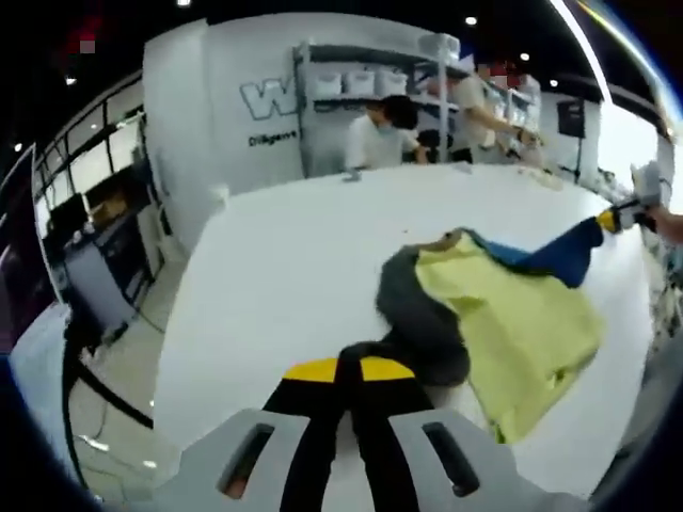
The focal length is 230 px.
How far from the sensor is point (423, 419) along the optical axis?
0.06 metres

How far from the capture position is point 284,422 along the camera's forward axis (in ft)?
0.18

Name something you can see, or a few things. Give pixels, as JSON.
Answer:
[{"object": "blue sleeve", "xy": [555, 253]}, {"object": "garment", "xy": [512, 320]}]

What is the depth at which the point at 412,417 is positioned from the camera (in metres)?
0.06
